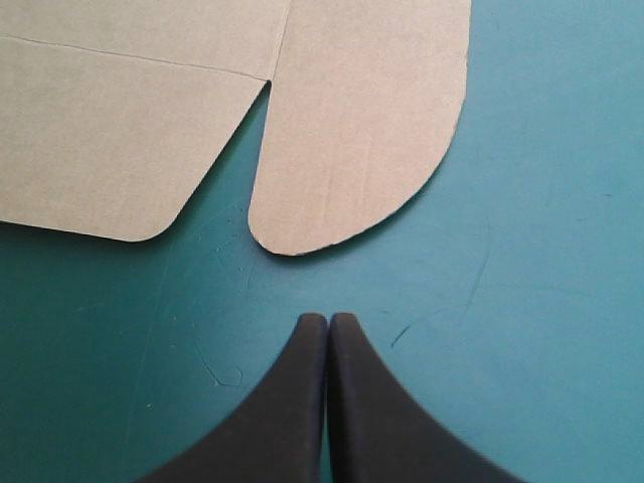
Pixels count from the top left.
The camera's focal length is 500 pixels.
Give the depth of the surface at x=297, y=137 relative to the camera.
roughly 23.7 cm

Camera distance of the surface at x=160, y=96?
roughly 24.9 cm

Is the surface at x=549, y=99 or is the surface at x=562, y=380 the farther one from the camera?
the surface at x=549, y=99

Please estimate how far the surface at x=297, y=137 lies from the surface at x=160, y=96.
roughly 7.3 cm

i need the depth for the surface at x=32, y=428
roughly 20.1 cm

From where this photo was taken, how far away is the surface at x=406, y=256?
roughly 21.5 cm

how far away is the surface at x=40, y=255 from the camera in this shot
roughly 22.6 cm

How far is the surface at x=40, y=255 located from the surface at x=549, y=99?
roughly 24.6 cm

